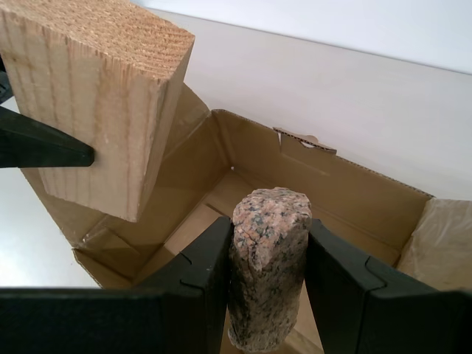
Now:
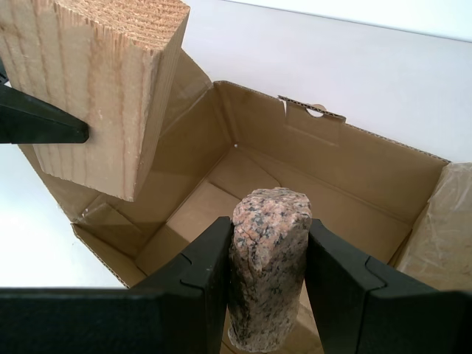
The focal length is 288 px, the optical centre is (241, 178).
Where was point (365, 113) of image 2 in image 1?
[357, 138]
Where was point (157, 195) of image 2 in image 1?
[155, 218]
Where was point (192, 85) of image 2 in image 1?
[191, 114]
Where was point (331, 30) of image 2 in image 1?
[325, 56]
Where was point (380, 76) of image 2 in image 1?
[371, 102]
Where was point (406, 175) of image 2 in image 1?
[394, 205]
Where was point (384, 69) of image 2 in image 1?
[376, 96]
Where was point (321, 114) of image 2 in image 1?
[313, 146]
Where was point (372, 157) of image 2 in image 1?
[362, 187]
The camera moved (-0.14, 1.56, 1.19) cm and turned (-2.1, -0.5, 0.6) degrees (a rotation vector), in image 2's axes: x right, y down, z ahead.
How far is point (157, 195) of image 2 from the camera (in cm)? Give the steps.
In image 1: (155, 218)
Lens distortion: small
Without the rotation = (155, 218) rotated by (2.1, 0.5, -0.6) degrees = (158, 208)
Disparity in y = 208 − 195 = 13 px
Pixels from centre = 208 − 178 = 30 px
Depth = (focal length × move down − pixels from centre × move ahead) ÷ disparity = (288 × 1.56 − 30 × 1.19) ÷ 13 = (449.28 − 35.7) ÷ 13 = 413.58 ÷ 13 = 31.8 cm
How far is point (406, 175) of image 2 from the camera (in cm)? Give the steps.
In image 1: (394, 205)
Lens distortion: small
Without the rotation = (394, 205) rotated by (2.1, 0.5, -0.6) degrees = (397, 193)
Disparity in y = 193 − 175 = 18 px
Pixels from centre = 193 − 178 = 15 px
Depth = (focal length × move down − pixels from centre × move ahead) ÷ disparity = (288 × 1.56 − 15 × 1.19) ÷ 18 = (449.28 − 17.85) ÷ 18 = 431.43 ÷ 18 = 24.0 cm
